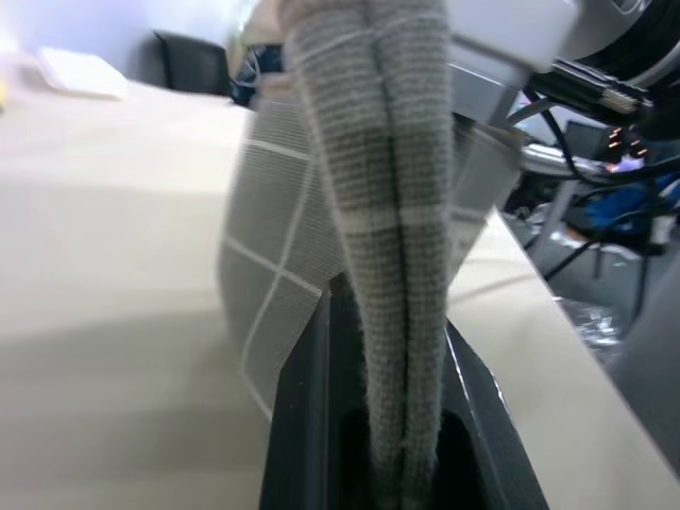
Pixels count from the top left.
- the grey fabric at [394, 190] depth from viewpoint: 5.7 cm
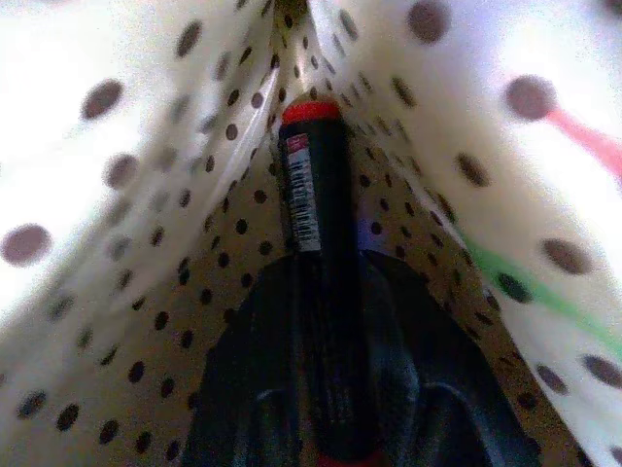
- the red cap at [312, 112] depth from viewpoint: 9.3 cm
